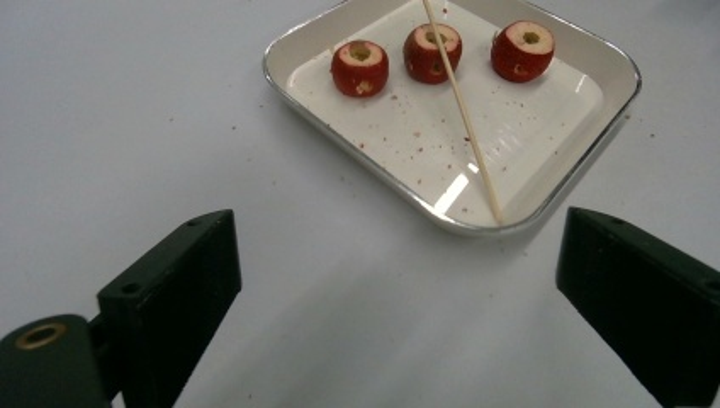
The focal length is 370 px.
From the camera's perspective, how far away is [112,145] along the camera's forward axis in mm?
172

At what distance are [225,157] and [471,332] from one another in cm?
12.9

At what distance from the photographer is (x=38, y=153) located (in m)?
0.169

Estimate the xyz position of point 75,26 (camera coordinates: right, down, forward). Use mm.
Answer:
(-169, -105, 217)

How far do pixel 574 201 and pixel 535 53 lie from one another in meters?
0.077

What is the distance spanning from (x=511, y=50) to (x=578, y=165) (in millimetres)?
73

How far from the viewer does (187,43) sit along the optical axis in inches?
8.37

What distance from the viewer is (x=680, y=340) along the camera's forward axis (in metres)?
0.062

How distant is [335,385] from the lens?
0.123 meters

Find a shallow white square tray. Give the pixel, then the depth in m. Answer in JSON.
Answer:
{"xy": [561, 179], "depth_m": 0.149}

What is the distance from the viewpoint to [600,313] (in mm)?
80

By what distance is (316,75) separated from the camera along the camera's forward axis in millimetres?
197

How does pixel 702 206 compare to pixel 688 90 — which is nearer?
pixel 702 206

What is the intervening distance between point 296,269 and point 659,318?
0.111 m

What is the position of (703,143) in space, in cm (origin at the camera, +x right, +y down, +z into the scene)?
(17.5, -3.0, 18.5)

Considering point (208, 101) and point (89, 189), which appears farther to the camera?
point (208, 101)

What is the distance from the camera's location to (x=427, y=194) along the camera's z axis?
16.0 cm

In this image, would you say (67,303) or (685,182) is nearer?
(67,303)
